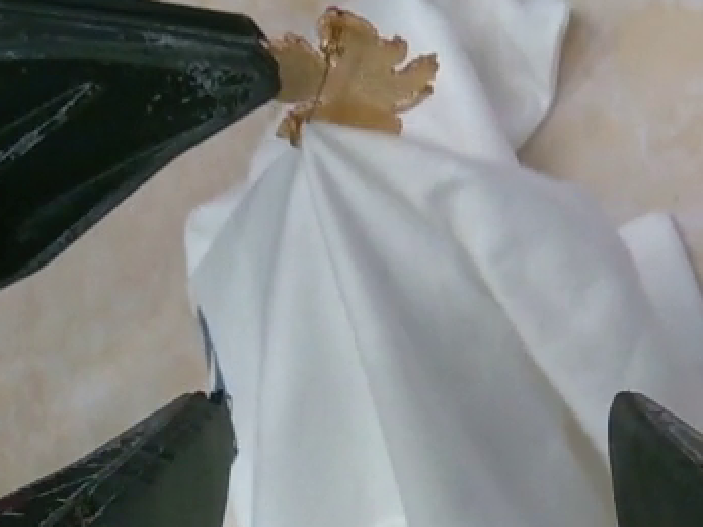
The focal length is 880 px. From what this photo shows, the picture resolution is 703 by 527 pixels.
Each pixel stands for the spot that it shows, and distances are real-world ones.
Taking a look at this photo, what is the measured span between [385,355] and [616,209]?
0.639 ft

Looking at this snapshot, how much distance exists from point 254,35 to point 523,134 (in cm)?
22.7

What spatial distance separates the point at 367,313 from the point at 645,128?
217 millimetres

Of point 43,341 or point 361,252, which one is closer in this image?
point 361,252

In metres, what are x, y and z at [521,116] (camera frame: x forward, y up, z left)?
(0.395, 0.067, -0.078)

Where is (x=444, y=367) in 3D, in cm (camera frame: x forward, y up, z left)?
(20.9, -2.5, -2.3)

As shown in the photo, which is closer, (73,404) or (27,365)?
(73,404)

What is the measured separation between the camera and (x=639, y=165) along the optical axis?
36.6cm

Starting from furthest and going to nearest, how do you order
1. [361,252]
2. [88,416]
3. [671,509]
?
[88,416] → [361,252] → [671,509]

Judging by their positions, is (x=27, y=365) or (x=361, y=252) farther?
(x=27, y=365)

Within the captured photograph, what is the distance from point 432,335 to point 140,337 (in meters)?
0.296

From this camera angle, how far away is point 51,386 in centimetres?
49.6

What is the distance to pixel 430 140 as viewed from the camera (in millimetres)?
370

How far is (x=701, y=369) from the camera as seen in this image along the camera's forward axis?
0.293 m

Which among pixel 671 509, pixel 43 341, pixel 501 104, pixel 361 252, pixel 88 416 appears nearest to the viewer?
pixel 671 509

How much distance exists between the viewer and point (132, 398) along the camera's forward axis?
0.460 meters

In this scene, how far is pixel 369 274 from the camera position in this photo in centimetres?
21.0

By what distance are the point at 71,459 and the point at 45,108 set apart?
1.052 ft

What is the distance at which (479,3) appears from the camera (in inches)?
16.31

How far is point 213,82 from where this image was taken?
188 millimetres

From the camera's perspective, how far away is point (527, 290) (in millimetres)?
221

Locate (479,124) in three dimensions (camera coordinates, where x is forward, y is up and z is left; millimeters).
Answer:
(360, 57, -53)
